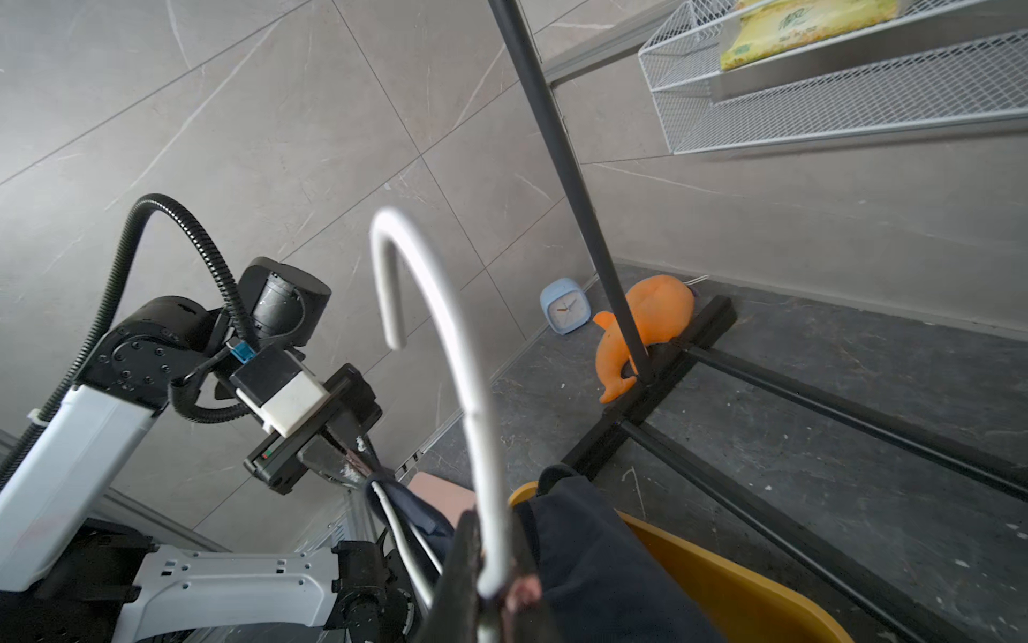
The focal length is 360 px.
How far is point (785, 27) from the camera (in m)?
0.307
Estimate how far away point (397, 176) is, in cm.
66.2
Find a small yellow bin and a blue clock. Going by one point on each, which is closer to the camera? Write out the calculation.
Small yellow bin: at (755, 610), depth ≈ 32.7 cm
Blue clock: at (562, 300), depth ≈ 73.8 cm
Depths: 32.7 < 73.8
Closer: small yellow bin
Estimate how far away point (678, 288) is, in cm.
59.7
